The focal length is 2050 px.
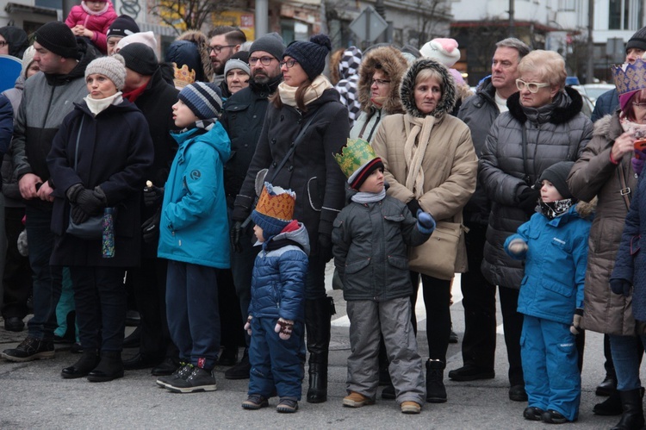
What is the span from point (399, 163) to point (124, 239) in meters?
2.06

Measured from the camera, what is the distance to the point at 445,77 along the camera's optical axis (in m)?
12.7

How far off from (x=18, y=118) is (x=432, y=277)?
3.78 metres

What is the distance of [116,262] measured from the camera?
13.5 m

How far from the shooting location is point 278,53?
1402 cm

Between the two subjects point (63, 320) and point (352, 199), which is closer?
point (352, 199)

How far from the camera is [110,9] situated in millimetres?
19766

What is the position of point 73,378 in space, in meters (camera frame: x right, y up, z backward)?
(-1.65, -1.08, -13.60)

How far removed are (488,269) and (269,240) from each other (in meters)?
1.46

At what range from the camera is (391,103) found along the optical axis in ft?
45.3

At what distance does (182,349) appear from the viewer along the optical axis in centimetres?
1326

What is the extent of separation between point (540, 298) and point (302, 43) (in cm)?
235

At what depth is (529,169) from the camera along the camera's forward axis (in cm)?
1244

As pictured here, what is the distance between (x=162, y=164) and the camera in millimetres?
14305

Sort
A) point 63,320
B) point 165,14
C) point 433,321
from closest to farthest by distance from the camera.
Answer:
1. point 433,321
2. point 63,320
3. point 165,14

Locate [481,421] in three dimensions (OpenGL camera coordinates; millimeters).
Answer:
(900, -1171, -11633)

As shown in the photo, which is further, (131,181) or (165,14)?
(165,14)

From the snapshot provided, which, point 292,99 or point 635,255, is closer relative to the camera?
point 635,255

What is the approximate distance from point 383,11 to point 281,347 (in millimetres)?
34643

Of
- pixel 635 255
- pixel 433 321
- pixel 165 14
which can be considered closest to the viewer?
pixel 635 255

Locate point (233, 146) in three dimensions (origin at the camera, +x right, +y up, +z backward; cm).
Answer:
(-61, 47, -1405)

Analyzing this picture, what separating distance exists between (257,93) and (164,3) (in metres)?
36.9

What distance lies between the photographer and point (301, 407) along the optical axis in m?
12.3
